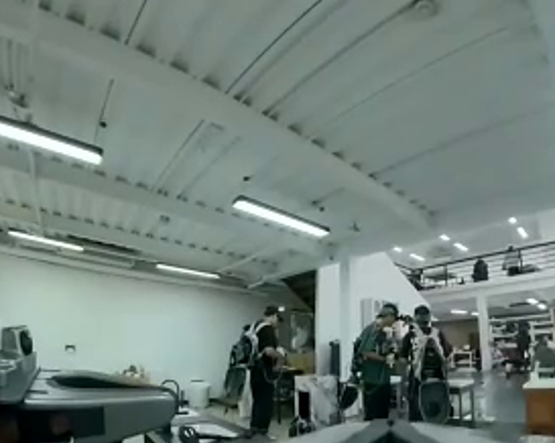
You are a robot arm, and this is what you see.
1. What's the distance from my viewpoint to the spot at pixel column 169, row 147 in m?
The camera is 2.90 metres from the spot at pixel column 169, row 147.
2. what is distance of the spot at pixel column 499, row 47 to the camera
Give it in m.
I'd say 1.41 metres.
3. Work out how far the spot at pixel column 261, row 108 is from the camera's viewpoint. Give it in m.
2.33 metres or so.
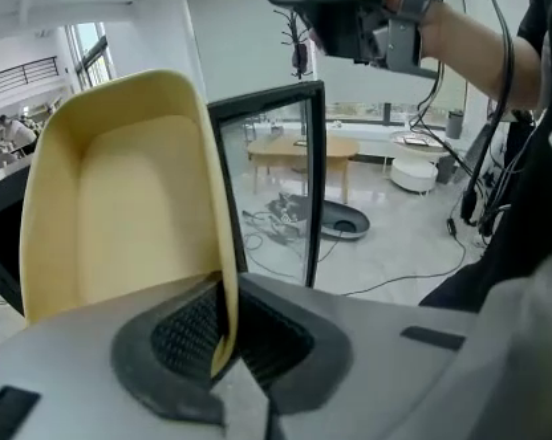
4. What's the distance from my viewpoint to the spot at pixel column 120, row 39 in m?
The camera is 1.96 metres from the spot at pixel column 120, row 39.
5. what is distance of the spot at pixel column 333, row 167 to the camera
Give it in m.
I'd say 1.56 metres.
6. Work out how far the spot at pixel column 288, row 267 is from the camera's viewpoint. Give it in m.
0.78 metres or so.
